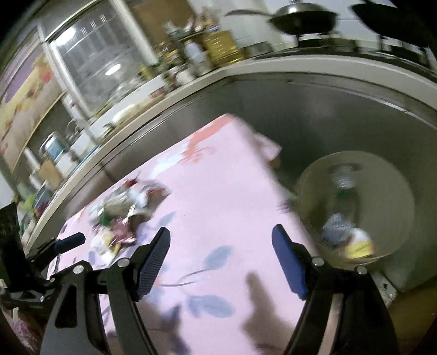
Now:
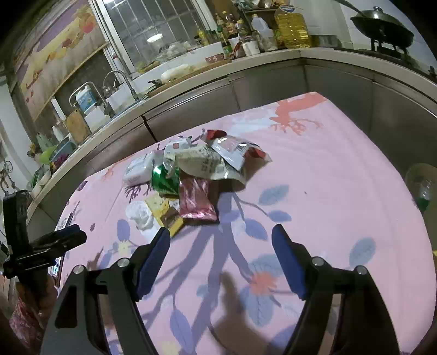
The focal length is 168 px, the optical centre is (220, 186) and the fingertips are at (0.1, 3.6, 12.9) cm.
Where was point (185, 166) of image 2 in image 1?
[112, 210]
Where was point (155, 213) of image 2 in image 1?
[105, 242]
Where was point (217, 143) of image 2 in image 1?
[132, 189]
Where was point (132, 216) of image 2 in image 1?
[94, 247]
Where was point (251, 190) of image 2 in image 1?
[154, 218]
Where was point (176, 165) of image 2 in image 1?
[105, 211]
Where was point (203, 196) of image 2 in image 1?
[125, 228]
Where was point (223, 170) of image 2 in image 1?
[133, 209]
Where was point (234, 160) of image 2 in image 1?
[140, 200]
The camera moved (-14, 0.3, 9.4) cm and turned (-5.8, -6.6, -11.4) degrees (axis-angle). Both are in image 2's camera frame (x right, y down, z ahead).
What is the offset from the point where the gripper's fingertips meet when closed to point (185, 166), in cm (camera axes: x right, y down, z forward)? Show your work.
Same point in image 1: (112, 210)
Lens distortion: too large to triangulate
Depth ~ 20.6 cm
Right of the camera = (x - centre x) * depth / focal length = (185 - 220) * 20.6 / 168 = -4.3 cm
Down from the camera = (y - centre y) * depth / focal length = (166 - 186) * 20.6 / 168 = -2.5 cm
From the fingertips = (right, down, depth) - fingertips = (-4.3, -2.5, 20.6) - (0.1, 3.6, 12.9) = (-4.4, -6.1, 7.7) cm
Would the fingertips close on that exact spot? no
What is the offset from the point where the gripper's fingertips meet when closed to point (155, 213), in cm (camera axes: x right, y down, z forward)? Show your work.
Same point in image 1: (105, 242)
Lens distortion: too large to triangulate
Depth ~ 25.1 cm
Right of the camera ~ -10.3 cm
Down from the camera ~ 4.2 cm
From the fingertips = (right, down, depth) - fingertips = (-10.3, 4.2, 25.1) - (0.1, 3.6, 12.9) = (-10.4, 0.6, 12.2) cm
Would the fingertips close on that exact spot? no
